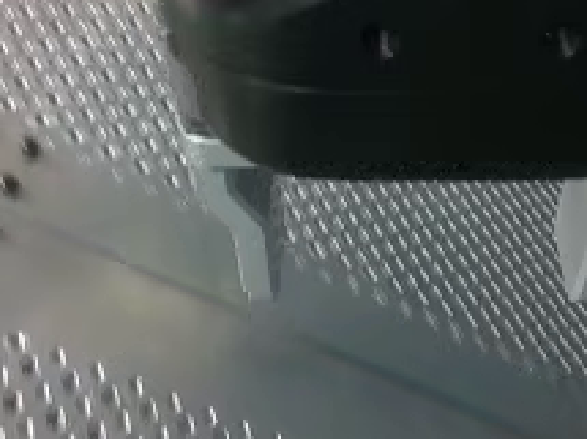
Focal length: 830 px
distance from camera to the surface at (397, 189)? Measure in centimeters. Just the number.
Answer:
61.5
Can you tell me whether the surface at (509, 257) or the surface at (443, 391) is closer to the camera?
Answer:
surface at (443, 391)
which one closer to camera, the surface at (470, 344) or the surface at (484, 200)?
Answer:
surface at (470, 344)
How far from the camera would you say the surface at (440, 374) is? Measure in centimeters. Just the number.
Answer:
52.4
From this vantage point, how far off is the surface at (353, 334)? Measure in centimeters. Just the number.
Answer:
51.2
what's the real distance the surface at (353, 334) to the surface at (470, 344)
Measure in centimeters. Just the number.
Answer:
9.3
